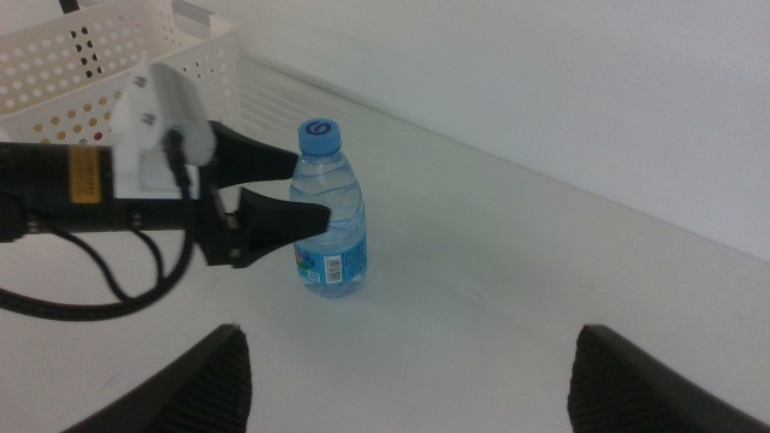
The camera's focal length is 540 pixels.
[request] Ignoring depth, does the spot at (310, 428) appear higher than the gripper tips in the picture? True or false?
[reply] False.
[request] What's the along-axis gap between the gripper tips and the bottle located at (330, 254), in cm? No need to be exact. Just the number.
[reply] 31
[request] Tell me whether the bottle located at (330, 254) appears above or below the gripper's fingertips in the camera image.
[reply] Above.
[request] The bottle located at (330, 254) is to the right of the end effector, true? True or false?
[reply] False.
